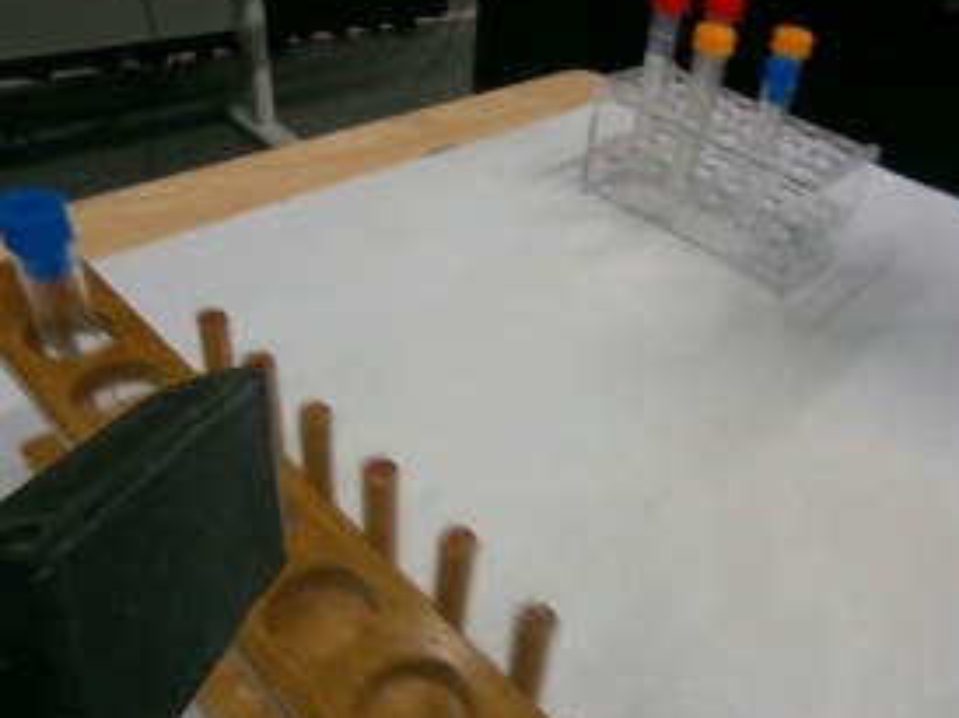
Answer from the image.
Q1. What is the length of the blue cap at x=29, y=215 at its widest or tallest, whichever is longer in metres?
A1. around 0.021 m

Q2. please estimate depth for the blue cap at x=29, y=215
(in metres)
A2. around 0.189 m

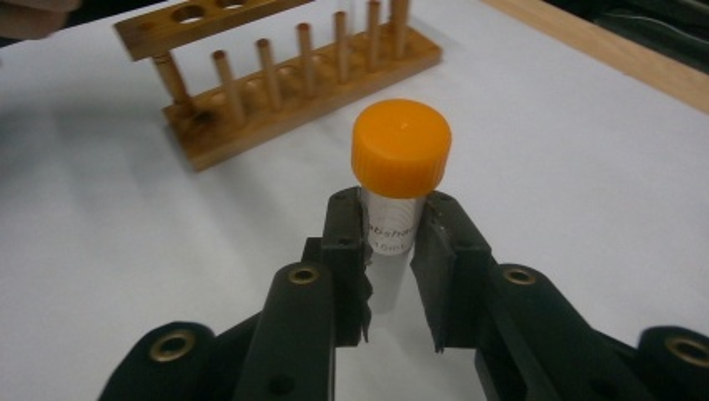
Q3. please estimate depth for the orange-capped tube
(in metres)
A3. around 0.063 m

